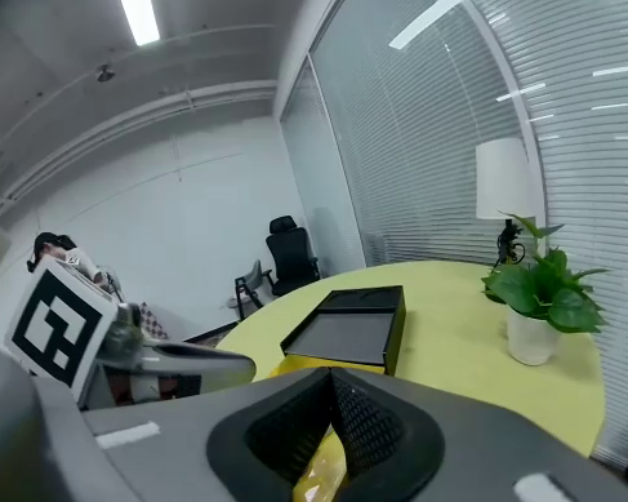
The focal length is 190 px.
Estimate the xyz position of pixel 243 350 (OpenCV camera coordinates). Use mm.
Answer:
(-206, 278, 500)

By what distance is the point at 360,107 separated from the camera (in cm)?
97.7

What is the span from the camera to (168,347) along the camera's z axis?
5.82 inches

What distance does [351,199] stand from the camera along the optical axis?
4.444ft

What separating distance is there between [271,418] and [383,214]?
116.2cm

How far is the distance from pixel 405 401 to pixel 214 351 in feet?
0.58

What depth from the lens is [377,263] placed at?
1.30 meters

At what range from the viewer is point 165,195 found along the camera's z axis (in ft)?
6.78

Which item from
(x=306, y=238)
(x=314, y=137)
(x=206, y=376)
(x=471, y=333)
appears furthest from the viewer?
(x=306, y=238)

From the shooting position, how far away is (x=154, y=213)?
6.668 feet

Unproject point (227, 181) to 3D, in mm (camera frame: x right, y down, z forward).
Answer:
(-1074, -870, 2291)

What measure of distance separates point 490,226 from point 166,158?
3069mm

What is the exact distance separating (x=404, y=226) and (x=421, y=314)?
2.141 ft

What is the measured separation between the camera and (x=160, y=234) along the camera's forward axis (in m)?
2.07

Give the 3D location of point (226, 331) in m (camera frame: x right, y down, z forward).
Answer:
(-1.181, 1.039, 2.360)

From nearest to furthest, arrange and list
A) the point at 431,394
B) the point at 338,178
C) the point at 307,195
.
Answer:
the point at 431,394 → the point at 338,178 → the point at 307,195

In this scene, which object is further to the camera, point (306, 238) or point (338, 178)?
point (306, 238)

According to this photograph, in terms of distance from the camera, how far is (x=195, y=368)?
11.8cm

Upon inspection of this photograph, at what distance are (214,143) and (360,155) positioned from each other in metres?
2.03

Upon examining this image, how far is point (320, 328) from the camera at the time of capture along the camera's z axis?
0.40m

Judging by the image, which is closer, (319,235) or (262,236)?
(319,235)

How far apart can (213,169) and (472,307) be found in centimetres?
272.7
